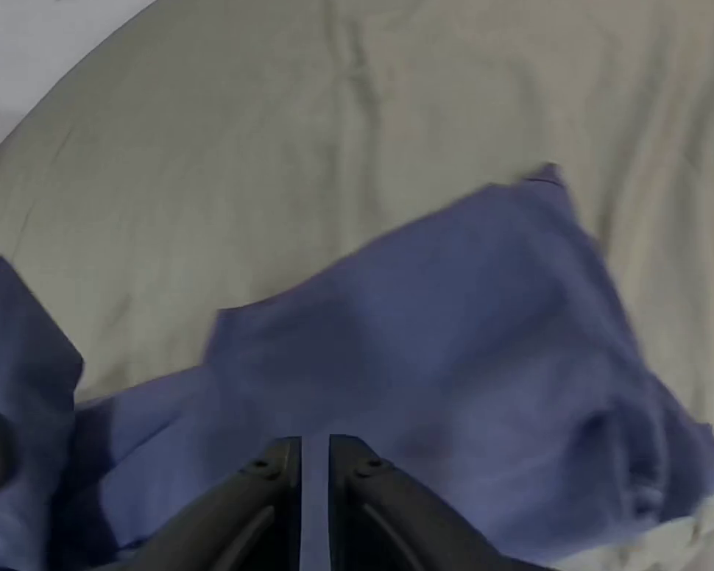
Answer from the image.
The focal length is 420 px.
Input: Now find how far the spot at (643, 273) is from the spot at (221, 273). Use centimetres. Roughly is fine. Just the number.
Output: 26
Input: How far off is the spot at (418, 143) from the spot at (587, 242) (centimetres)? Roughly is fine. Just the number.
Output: 13
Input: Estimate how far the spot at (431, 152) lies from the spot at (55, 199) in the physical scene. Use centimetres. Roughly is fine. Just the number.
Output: 50
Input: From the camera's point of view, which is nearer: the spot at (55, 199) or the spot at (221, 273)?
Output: spot at (221, 273)
